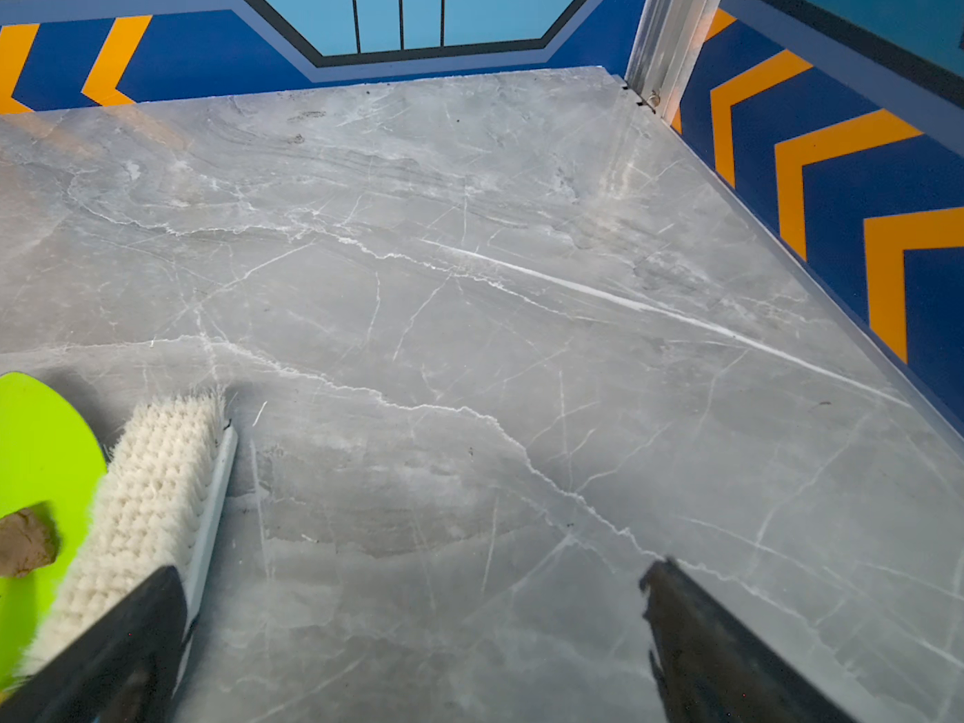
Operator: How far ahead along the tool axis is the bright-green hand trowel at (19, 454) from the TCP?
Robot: about 7.7 cm
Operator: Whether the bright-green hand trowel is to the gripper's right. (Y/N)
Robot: N
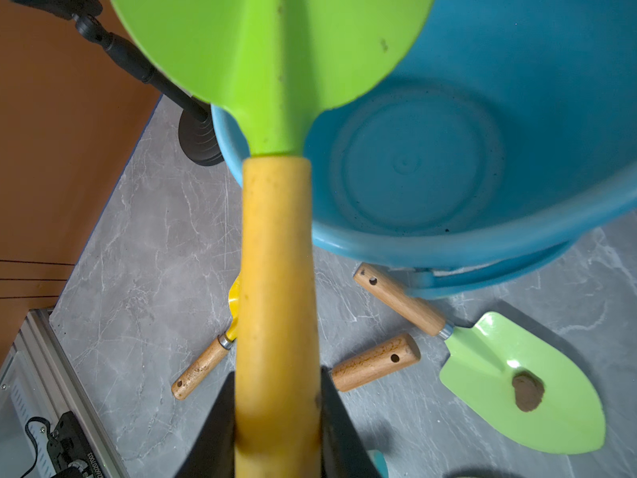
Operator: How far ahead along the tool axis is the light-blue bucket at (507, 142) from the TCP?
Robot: about 16.5 cm
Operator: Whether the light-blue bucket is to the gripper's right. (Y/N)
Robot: Y
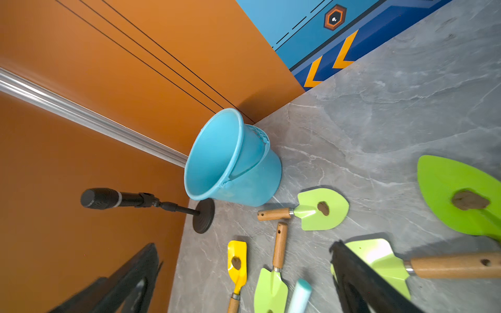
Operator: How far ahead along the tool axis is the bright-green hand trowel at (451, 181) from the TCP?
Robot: about 13.7 cm
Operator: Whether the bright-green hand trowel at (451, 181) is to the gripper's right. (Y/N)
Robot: Y
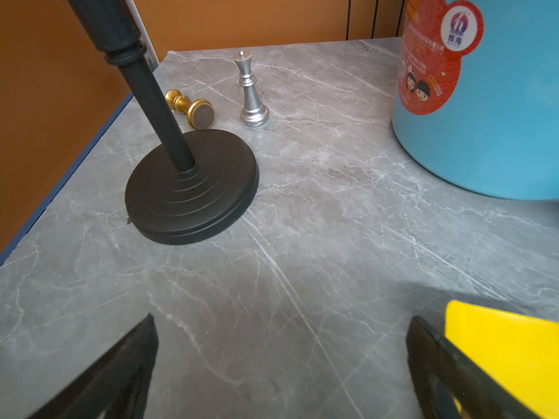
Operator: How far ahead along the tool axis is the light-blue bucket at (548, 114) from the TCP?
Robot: about 7.2 cm
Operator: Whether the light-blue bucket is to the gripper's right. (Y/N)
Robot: Y
